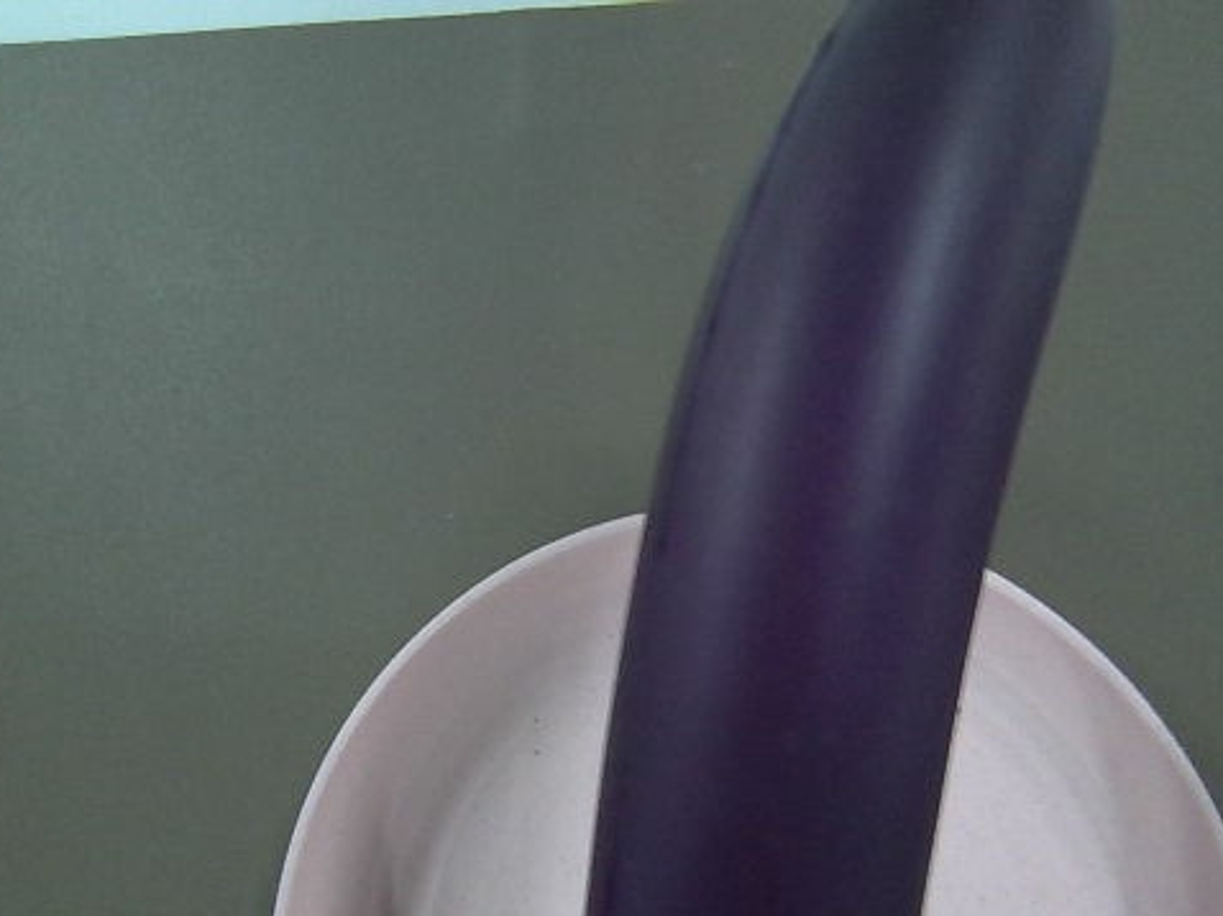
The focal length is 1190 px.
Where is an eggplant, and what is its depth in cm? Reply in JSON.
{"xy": [886, 282], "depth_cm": 7.3}
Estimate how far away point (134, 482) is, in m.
0.318
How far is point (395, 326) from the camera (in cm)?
30.8
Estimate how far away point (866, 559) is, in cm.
7.4
